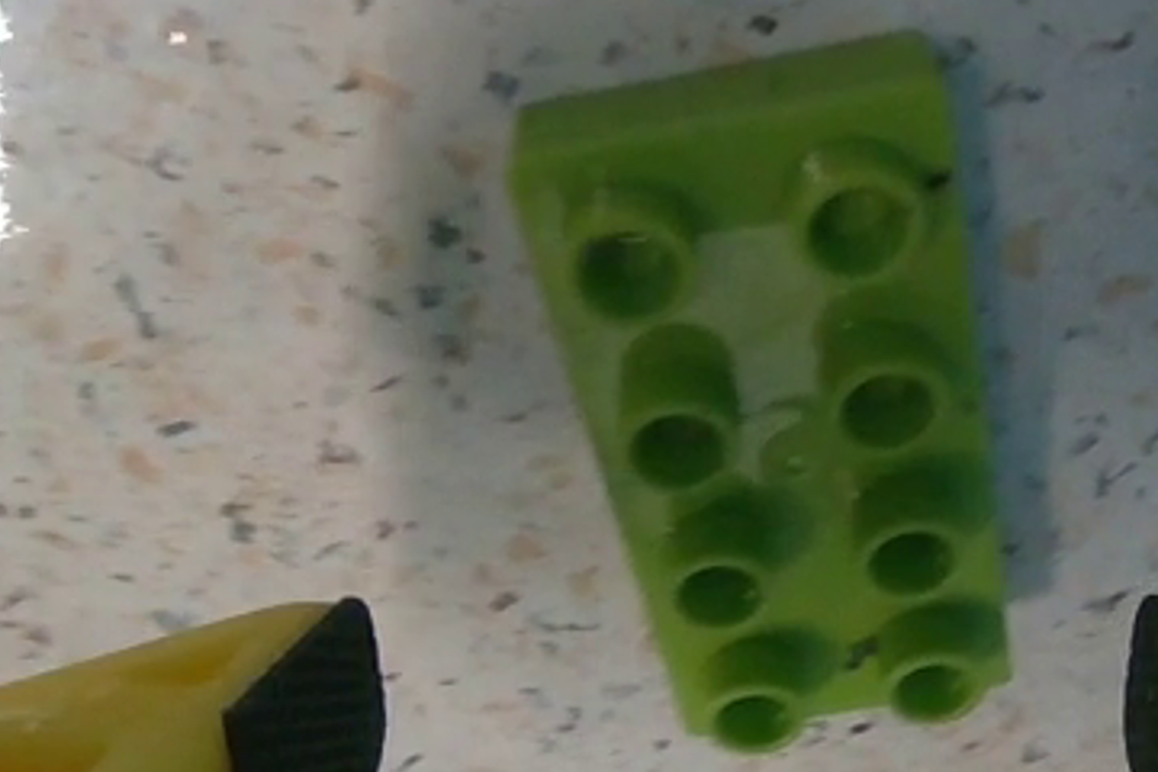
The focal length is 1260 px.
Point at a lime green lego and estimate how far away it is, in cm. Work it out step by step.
Location: (747, 229)
Edge pixels: (593, 439), (975, 366)
Apparent size = √((975 − 593)² + (439 − 366)²) = 389 px
Actual size ≈ 3.0 cm
Distance = focal length × actual size / apparent size = 1260 × 3.0 / 389 = 9.7 cm
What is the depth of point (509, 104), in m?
0.10
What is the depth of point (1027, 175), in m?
0.10
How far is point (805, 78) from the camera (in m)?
0.09
